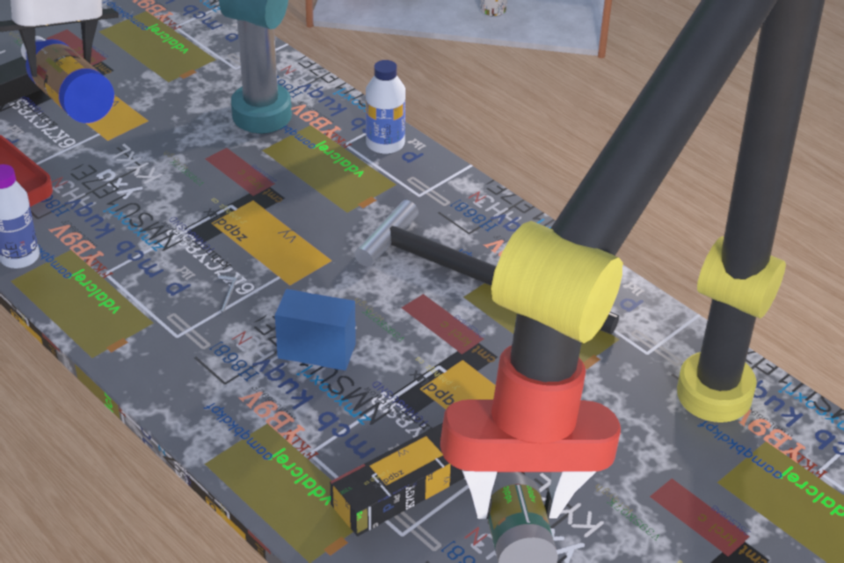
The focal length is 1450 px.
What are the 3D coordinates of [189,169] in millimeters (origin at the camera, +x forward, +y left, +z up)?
(1922, 309, 149)

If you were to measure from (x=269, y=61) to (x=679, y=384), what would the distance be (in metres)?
0.708

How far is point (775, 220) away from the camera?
1430mm

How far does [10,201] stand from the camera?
170.9 centimetres

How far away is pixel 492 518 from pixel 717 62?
0.386 meters

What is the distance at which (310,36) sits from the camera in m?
3.457

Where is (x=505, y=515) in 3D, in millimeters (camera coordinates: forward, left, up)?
(1108, -64, -179)

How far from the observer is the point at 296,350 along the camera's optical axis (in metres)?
1.653

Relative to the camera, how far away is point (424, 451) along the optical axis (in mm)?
1518

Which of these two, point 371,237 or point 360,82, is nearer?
point 371,237

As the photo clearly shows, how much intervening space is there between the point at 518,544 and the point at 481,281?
27.73 inches

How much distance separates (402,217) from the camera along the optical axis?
71.64 inches

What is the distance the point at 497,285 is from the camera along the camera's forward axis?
101.2cm

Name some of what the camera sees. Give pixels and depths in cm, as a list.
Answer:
- bottle (385, 109): 190.6 cm

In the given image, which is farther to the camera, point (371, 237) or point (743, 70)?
point (743, 70)

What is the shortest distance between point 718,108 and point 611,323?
170.4cm

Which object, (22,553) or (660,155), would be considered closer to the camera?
(660,155)

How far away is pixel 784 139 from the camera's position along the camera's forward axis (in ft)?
4.406
